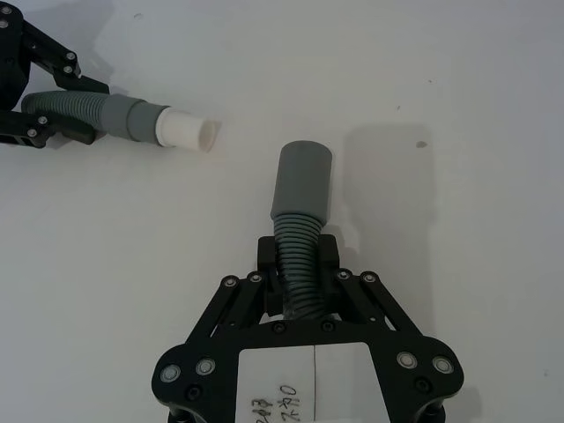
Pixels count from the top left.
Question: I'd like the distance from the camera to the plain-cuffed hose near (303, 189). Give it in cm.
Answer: It's roughly 16.9 cm from the lens.

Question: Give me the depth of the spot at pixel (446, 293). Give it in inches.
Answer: The spot at pixel (446, 293) sits about 6.0 in away.

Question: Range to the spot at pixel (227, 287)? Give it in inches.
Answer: Roughly 5.7 in.

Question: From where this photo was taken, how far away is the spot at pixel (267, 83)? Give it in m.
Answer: Estimated at 0.216 m.

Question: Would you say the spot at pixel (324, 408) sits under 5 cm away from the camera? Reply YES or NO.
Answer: NO

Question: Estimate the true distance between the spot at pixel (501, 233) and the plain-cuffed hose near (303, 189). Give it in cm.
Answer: About 9.3 cm.

